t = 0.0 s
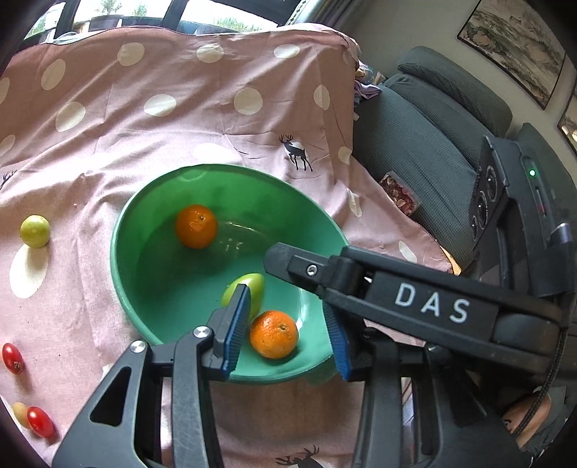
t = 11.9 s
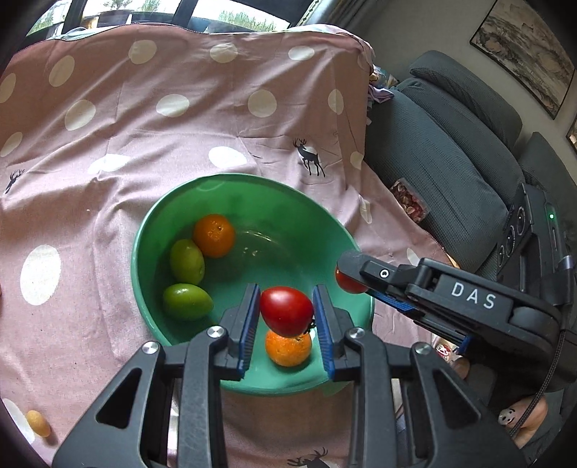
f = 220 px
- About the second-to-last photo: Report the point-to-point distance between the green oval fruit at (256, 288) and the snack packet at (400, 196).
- 50.1 cm.
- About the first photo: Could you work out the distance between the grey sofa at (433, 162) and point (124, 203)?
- 73.2 cm.
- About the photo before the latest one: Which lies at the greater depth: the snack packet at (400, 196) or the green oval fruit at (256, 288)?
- The snack packet.
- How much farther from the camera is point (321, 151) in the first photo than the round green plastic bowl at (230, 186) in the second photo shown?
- 28.2 cm.
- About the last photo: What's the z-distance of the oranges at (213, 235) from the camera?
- 20.6 cm.
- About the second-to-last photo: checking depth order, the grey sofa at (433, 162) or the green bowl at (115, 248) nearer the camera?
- The green bowl.
